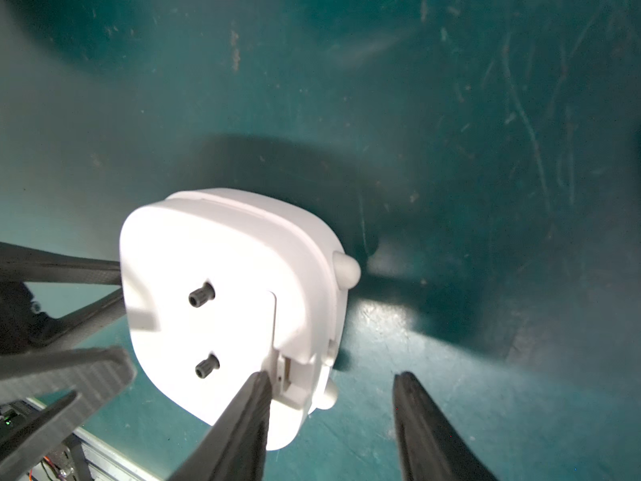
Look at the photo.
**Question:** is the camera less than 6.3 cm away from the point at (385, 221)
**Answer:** no

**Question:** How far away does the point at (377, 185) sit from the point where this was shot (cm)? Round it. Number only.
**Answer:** 11

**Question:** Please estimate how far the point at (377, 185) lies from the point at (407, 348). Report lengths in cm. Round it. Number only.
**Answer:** 7

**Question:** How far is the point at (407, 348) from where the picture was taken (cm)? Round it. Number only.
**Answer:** 12

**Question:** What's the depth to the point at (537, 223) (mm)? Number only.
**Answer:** 91

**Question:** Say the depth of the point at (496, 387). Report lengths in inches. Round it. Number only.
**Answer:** 4

